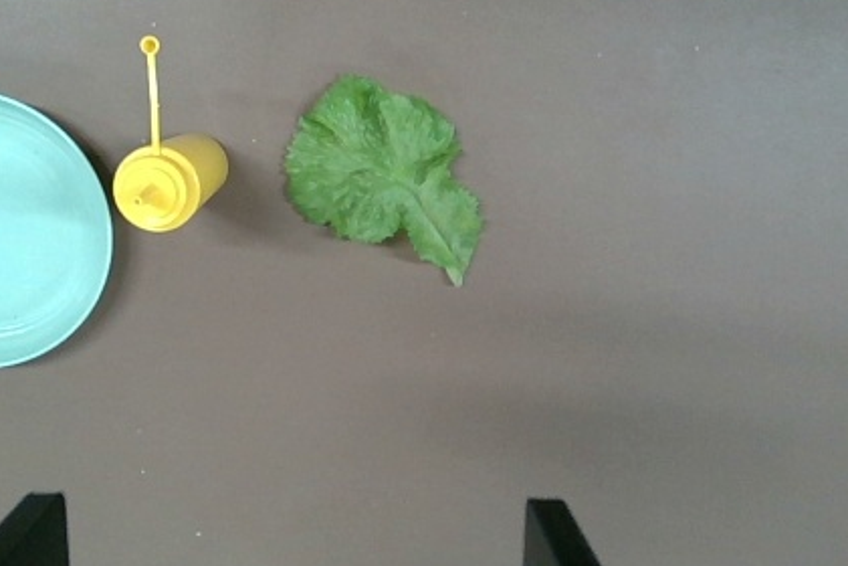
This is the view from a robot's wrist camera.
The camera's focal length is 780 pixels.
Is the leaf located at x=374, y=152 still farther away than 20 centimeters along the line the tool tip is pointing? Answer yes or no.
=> yes
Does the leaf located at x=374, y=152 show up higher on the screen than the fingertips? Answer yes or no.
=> yes
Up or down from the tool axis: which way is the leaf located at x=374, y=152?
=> up
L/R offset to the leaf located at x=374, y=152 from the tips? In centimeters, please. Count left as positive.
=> -2.9
